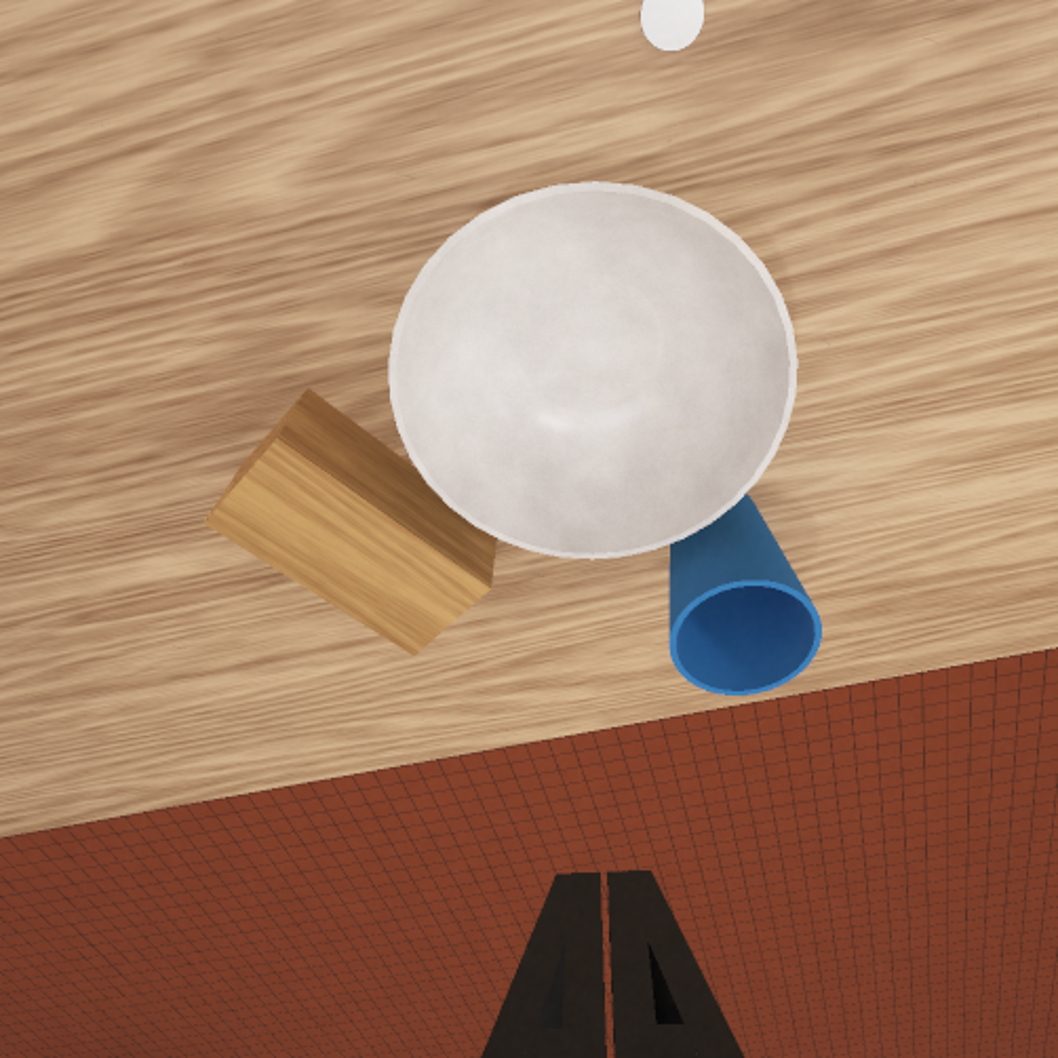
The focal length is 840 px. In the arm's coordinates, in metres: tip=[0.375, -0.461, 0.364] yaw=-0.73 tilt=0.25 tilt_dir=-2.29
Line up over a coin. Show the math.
Coin: at (671, 13)
Where the gripper would land: (576, 205)
Offset right in the picture: about 0.039 m
Offset up in the picture: about 0.062 m
Picture right, in the arm's axes = (cos(yaw), sin(yaw)) = (cos(-0.73), sin(-0.73)) = (0.745, -0.667)
Picture up, in the arm's axes = (-sin(yaw), cos(yaw)) = (0.667, 0.745)
Move = offset right * picture right + offset up * picture up = 0.039 * (0.745, -0.667) + 0.062 * (0.667, 0.745) = (0.070, 0.020) m
Goal = tip + move = (0.375, -0.461) + (0.070, 0.020) = (0.445, -0.441) m
Distance to move = sqrt(0.070^2 + 0.020^2) = 0.073 m
Lined up before moving (within 0.02 m)? 0.073 >= 0.02, so no
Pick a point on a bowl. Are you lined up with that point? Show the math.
Bowl: at (593, 369)
Where the gripper would land: (576, 205)
Offset right in the picture: about 0.005 m
Offset up in the picture: about -0.080 m
Picture right, in the arm's axes = (cos(yaw), sin(yaw)) = (cos(-0.73), sin(-0.73)) = (0.745, -0.667)
Picture up, in the arm's axes = (-sin(yaw), cos(yaw)) = (0.667, 0.745)
Move = offset right * picture right + offset up * picture up = 0.005 * (0.745, -0.667) + (-0.080) * (0.667, 0.745) = (-0.050, -0.063) m
Goal = tip + move = (0.375, -0.461) + (-0.050, -0.063) = (0.325, -0.524) m
Distance to move = sqrt((-0.050)^2 + (-0.063)^2) = 0.080 m
Lined up (within 0.02 m)? 0.080 >= 0.02, so no
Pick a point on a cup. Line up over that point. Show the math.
Cup: at (742, 620)
Where the gripper would land: (576, 205)
Offset right in the picture: about 0.073 m
Offset up in the picture: about -0.195 m
Picture right, in the arm's axes = (cos(yaw), sin(yaw)) = (cos(-0.73), sin(-0.73)) = (0.745, -0.667)
Picture up, in the arm's axes = (-sin(yaw), cos(yaw)) = (0.667, 0.745)
Move = offset right * picture right + offset up * picture up = 0.073 * (0.745, -0.667) + (-0.195) * (0.667, 0.745) = (-0.076, -0.194) m
Goal = tip + move = (0.375, -0.461) + (-0.076, -0.194) = (0.299, -0.655) m
Distance to move = sqrt((-0.076)^2 + (-0.194)^2) = 0.208 m
Lined up before moving (within 0.02 m)? 0.208 >= 0.02, so no
